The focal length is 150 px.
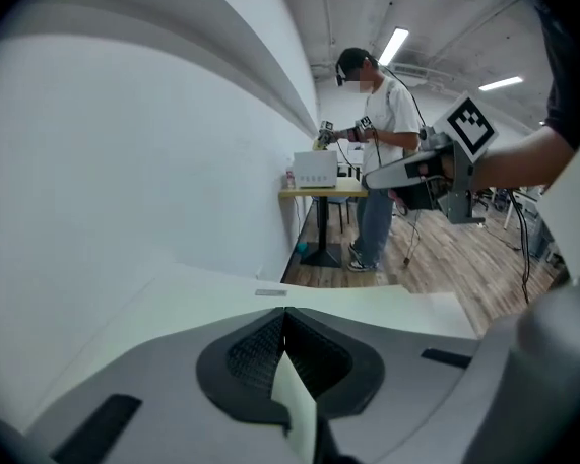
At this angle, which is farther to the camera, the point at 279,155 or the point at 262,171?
the point at 279,155

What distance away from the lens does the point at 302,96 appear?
1.168 m

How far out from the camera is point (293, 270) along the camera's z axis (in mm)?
1413

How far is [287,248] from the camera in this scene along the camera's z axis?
1393 millimetres

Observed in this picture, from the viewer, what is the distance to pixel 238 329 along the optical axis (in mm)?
73

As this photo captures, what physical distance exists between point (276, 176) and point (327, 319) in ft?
3.529

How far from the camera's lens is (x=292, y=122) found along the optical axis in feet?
4.610

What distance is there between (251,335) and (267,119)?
110.9 centimetres

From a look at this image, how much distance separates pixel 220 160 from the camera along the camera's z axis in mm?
495

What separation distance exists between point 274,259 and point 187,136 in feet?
2.923

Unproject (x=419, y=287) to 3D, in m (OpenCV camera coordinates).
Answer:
(1.122, 0.486, 1.078)

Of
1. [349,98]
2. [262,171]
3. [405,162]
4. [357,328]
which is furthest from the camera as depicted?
[349,98]

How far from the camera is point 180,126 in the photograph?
311mm

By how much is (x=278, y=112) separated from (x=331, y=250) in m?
1.428

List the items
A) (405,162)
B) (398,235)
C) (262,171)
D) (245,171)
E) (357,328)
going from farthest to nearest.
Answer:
1. (398,235)
2. (262,171)
3. (245,171)
4. (405,162)
5. (357,328)

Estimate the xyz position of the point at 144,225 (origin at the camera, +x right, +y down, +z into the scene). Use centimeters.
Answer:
(-32.0, -1.2, 26.0)

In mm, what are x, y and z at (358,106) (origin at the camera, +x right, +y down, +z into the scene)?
(1883, -3404, 3283)

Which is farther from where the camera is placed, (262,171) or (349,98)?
(349,98)

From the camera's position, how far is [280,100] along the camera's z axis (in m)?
1.050

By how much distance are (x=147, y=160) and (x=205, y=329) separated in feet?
1.281

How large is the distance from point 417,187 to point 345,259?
4.775ft

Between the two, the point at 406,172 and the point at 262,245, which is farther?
the point at 262,245

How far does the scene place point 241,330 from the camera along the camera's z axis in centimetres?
7.2
